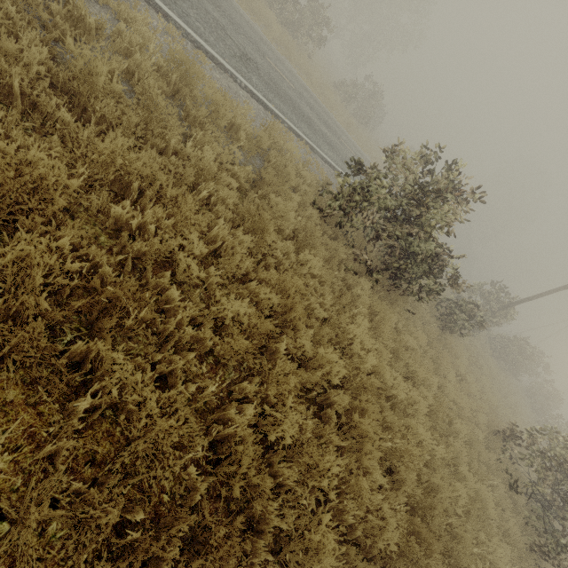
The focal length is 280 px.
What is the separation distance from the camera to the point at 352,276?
7.36 meters

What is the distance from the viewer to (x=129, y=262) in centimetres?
308

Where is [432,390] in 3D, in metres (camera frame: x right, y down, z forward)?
(4.46, 3.21, 8.52)

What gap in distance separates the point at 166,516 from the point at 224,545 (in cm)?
55

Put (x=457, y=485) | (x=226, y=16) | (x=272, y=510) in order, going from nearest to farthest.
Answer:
(x=272, y=510) < (x=457, y=485) < (x=226, y=16)

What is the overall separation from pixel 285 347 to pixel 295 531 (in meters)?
2.10

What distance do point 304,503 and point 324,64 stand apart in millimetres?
34826

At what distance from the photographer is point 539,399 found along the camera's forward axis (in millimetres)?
26094

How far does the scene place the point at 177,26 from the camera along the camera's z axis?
6516 mm

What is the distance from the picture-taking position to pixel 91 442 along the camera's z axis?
2.28m

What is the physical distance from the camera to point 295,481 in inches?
141

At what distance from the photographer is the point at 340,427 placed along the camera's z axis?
475 centimetres

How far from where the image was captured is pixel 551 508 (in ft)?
31.6

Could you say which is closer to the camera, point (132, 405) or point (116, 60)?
point (132, 405)

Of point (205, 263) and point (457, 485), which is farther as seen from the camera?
point (457, 485)

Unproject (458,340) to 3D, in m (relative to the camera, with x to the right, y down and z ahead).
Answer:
(8.85, 2.86, 14.41)

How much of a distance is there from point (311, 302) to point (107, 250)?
343cm

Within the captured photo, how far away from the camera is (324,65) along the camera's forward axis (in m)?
28.1

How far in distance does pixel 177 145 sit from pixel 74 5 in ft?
6.59

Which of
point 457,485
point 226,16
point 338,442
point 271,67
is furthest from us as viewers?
point 271,67

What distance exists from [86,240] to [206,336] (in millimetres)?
1550

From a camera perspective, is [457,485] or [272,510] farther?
[457,485]

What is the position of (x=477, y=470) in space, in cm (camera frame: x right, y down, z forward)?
(504, 488, 742)
